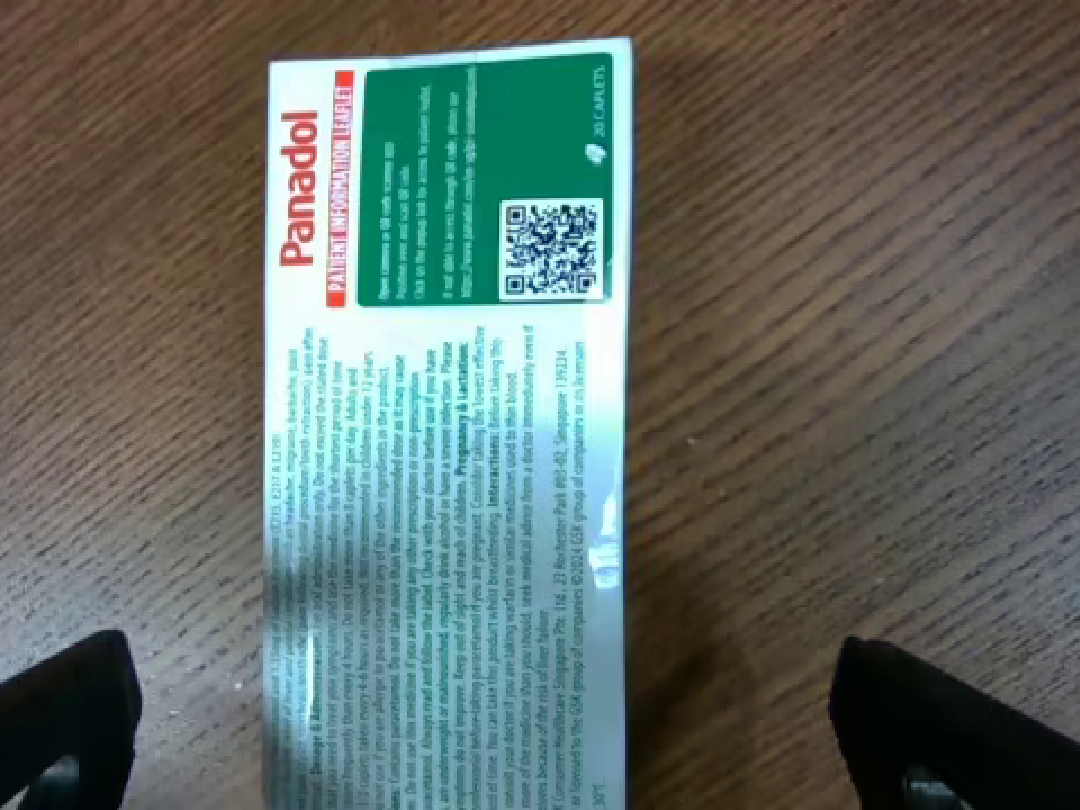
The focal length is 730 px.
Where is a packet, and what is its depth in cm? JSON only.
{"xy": [448, 156], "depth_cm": 9.9}
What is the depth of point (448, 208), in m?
0.10
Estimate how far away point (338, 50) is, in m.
0.13
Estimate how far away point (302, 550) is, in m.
0.10
